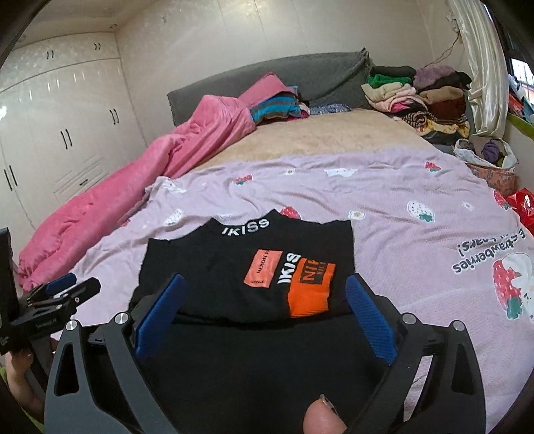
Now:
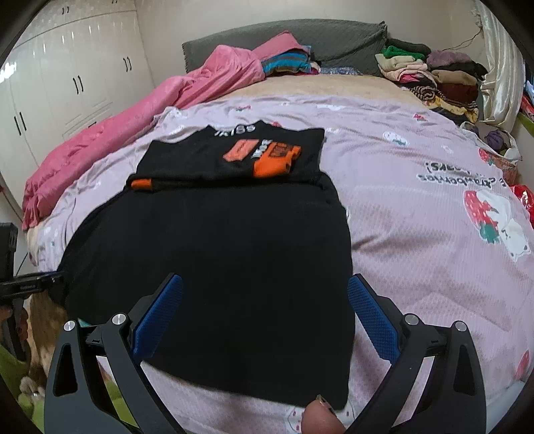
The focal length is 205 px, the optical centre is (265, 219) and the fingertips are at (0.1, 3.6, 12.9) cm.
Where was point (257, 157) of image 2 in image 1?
[287, 283]
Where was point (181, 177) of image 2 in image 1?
[201, 314]
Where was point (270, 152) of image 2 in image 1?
[301, 275]
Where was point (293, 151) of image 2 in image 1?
[328, 272]
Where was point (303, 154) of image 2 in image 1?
[337, 271]
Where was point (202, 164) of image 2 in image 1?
[221, 292]
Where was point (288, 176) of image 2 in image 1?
[328, 311]
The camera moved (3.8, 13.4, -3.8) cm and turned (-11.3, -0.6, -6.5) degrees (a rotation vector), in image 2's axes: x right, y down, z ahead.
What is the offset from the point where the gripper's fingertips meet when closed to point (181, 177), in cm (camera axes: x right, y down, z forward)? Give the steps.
Match in image 1: (201, 314)
Lens distortion: too large to triangulate
Depth: about 30.4 cm
Right of the camera: about -13.4 cm
Down from the camera: about -6.6 cm
From the fingertips = (right, down, depth) - fingertips = (-13.4, -6.6, 30.4) - (0.1, 3.6, 12.9) = (-13.5, -10.2, 17.5) cm
If I closed now, would that point be between the fingertips? no
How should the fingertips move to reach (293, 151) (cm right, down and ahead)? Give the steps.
Match in image 1: (328, 272)
Lens distortion: too large to triangulate
Depth: about 31.0 cm
Right of the camera: about 4.5 cm
Down from the camera: about -10.8 cm
From the fingertips = (right, down, depth) - fingertips = (4.5, -10.8, 31.0) - (0.1, 3.6, 12.9) = (4.4, -14.4, 18.1) cm
If I closed now, would that point be between the fingertips? no
